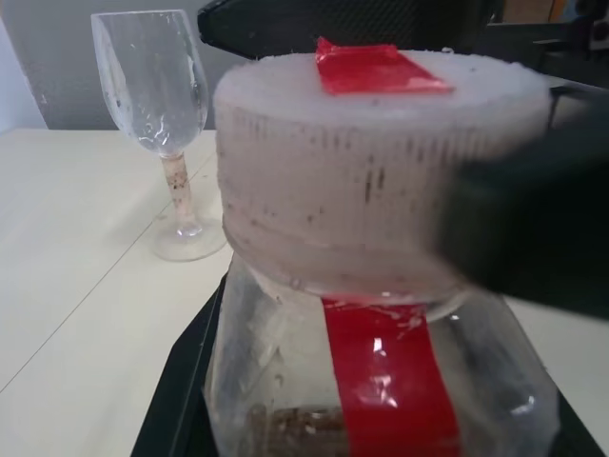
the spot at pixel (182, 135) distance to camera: 10.9 inches.
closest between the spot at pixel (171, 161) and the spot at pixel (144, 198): The spot at pixel (171, 161).
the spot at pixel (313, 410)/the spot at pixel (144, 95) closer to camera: The spot at pixel (313, 410).
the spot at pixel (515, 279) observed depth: 2.4 inches.
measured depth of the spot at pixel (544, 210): 2.1 inches.
